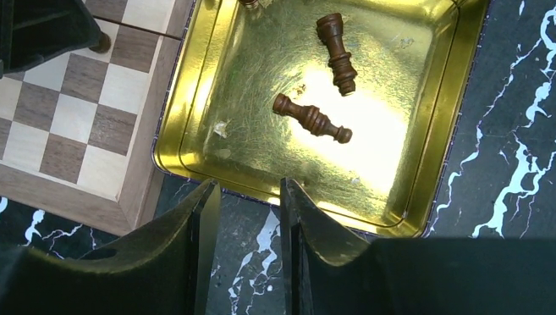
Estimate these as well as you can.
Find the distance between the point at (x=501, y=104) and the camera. It's about 26.1 cm away.
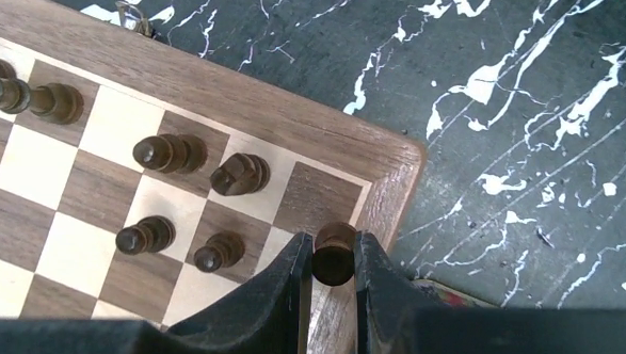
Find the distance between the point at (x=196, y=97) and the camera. It's about 20.6 cm away.
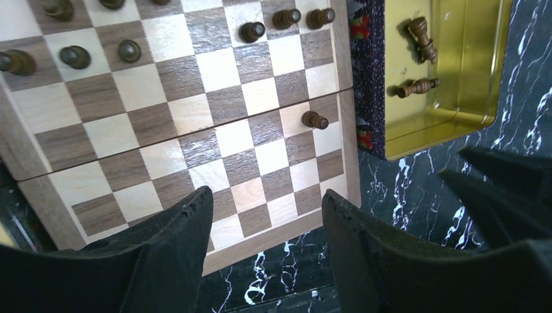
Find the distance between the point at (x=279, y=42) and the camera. It's about 23.9 cm away.
